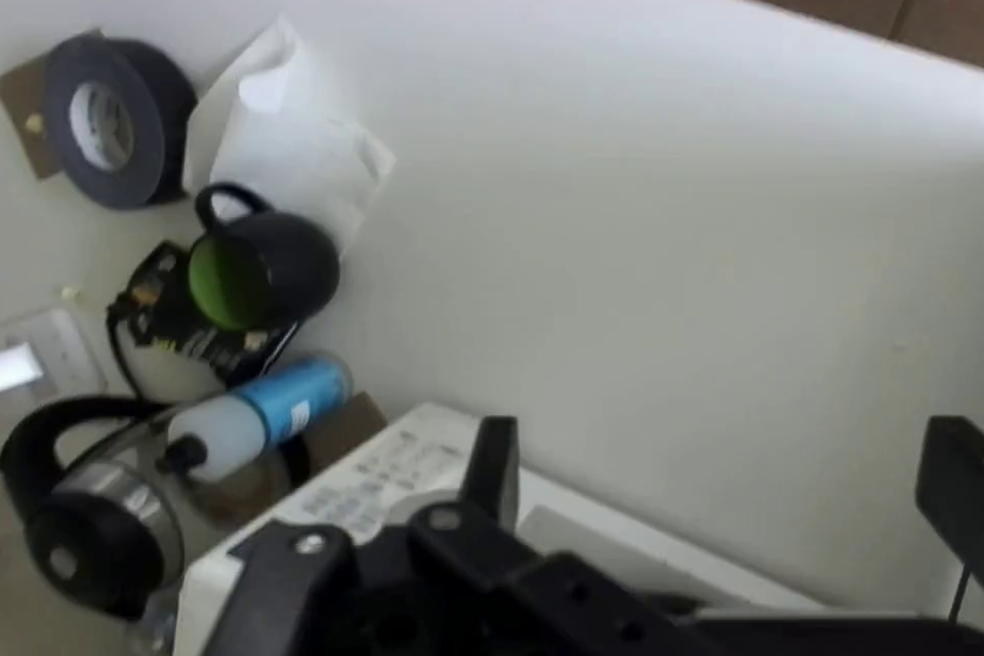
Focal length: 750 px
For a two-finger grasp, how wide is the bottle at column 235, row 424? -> Looks like 2.3 inches.
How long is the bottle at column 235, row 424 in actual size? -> Roughly 7.4 inches.
